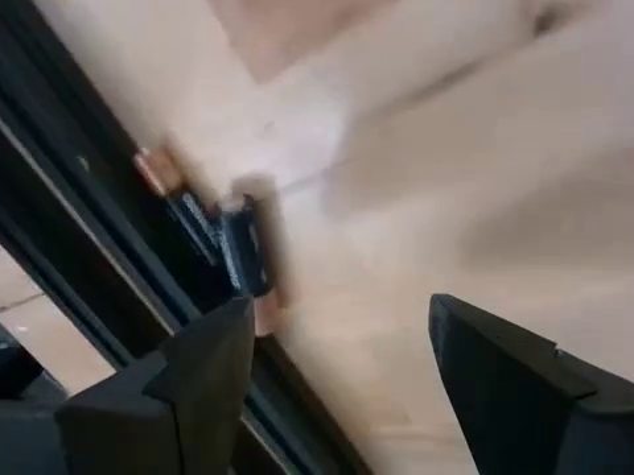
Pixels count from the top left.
1. Is the black frame rail at (42, 224) on the gripper's line, within 50 millimeters? (yes/no)
no
2. What's the approach-axis offset to the black frame rail at (42, 224) from the fingertips (millimeters)?
52 millimeters
